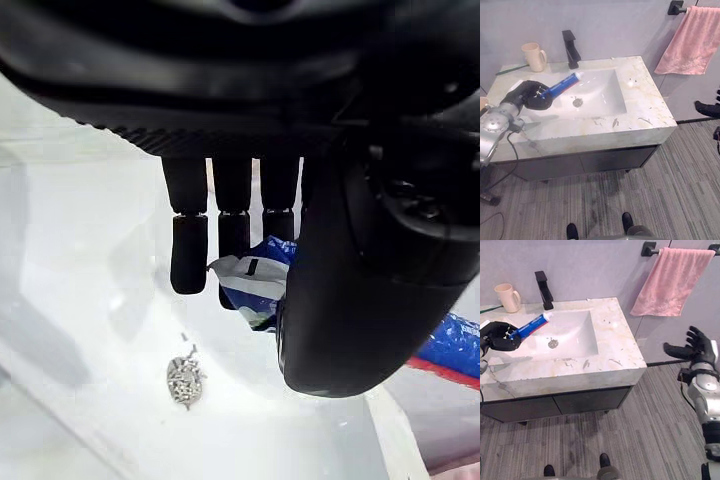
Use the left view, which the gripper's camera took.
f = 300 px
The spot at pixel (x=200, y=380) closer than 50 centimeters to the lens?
yes
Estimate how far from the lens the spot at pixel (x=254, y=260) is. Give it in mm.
129
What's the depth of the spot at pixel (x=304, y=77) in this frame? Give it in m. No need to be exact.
0.04
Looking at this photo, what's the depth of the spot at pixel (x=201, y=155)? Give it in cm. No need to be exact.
9
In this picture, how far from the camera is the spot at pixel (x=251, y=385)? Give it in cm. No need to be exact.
44
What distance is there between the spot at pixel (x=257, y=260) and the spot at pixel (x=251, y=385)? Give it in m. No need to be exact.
0.38
